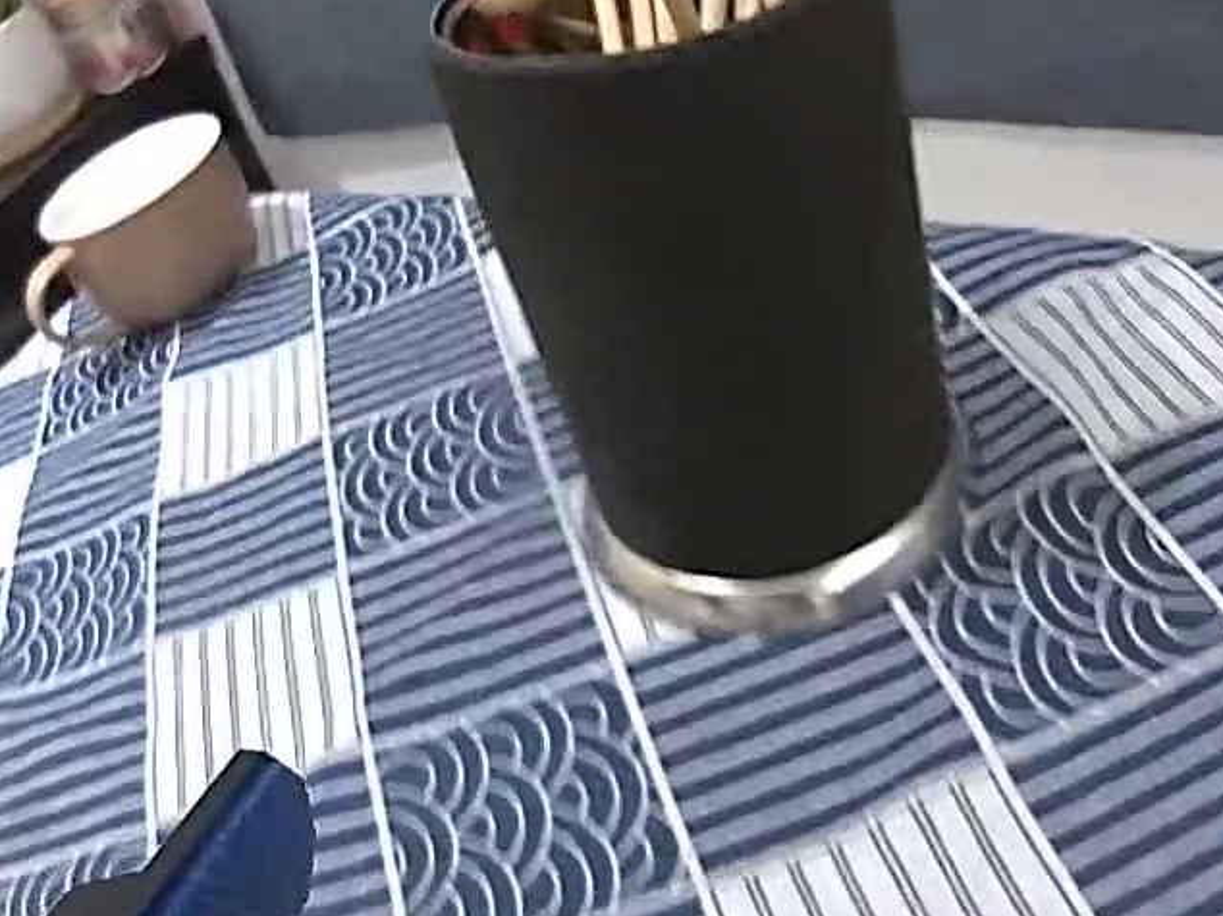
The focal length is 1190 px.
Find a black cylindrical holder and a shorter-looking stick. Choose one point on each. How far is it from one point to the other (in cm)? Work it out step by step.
Black cylindrical holder: pixel (699, 213), depth ≈ 24.1 cm
Shorter-looking stick: pixel (602, 4), depth ≈ 28.9 cm
Difference in the image plane ≈ 7.0 cm
Depth difference = 28.9 - 24.1 = 4.8 cm
Distance = √(difference in the image plane² + depth difference²) = √(7.0² + 4.8²) = 8.5 cm
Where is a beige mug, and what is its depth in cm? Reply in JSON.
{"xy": [153, 222], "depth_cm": 46.7}
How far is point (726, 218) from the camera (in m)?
0.243
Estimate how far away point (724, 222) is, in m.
0.244
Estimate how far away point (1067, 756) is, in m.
0.268
